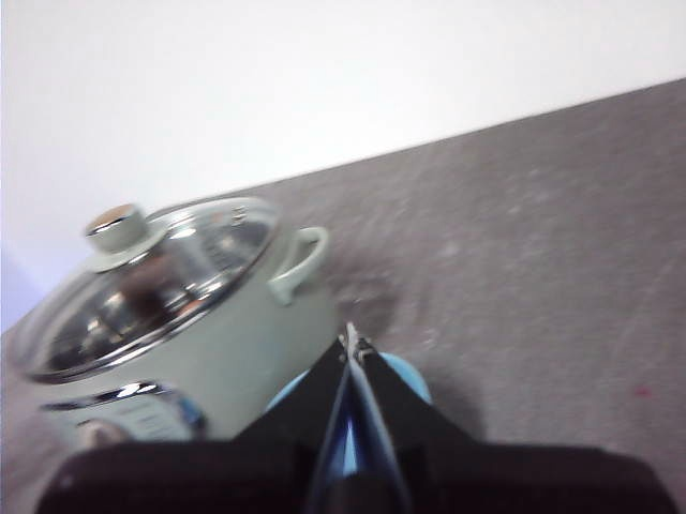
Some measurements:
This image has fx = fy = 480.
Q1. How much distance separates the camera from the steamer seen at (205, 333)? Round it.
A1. Its depth is about 32 centimeters.

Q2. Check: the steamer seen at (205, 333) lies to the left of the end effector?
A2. yes

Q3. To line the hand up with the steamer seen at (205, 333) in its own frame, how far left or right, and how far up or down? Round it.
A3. It's 10 centimeters to the left and 9 centimeters down in the gripper's frame.

